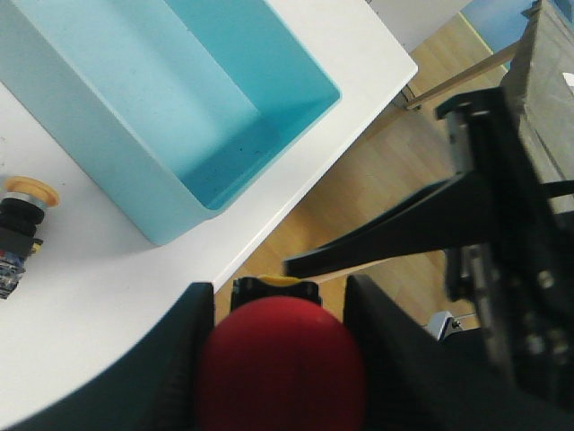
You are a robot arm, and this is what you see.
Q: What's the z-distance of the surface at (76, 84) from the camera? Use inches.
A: About 11.9 inches from the camera.
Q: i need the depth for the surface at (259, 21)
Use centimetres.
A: I'd estimate 47.5 centimetres.
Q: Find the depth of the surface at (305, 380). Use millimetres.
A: It's 92 millimetres away.
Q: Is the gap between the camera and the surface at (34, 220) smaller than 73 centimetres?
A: Yep
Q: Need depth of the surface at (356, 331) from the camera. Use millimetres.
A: Approximately 108 millimetres.
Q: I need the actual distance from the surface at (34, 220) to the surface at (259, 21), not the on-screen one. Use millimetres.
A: Around 301 millimetres, point to point.
